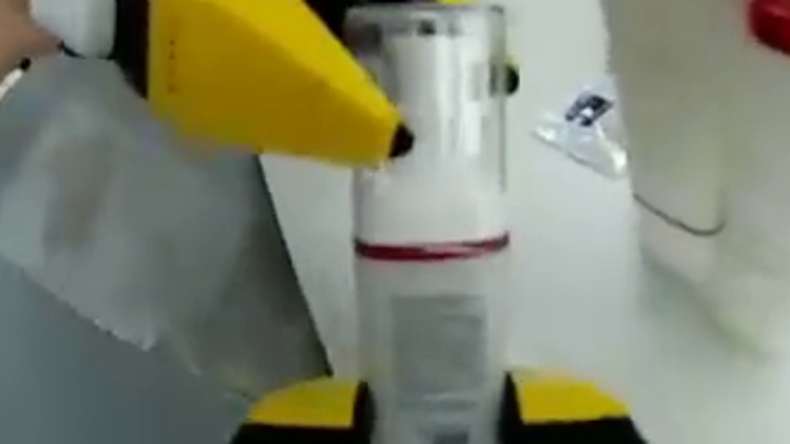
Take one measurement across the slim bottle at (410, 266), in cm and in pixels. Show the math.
Actual span ≈ 2.8 cm
Edge pixels: (355, 267), (509, 266)
Span in pixels = √((509 - 355)² + (267 - 266)²) = 154 px
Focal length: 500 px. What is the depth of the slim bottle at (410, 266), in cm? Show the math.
Depth = focal length · actual span / span in pixels = 500 · 2.8 / 154 = 9.1 cm
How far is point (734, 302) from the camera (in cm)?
13.8
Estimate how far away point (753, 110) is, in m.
0.10
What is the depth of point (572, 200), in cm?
22.3
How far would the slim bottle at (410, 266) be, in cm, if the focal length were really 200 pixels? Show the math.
Depth = focal length · actual span / span in pixels = 200 · 2.8 / 154 = 3.6 cm
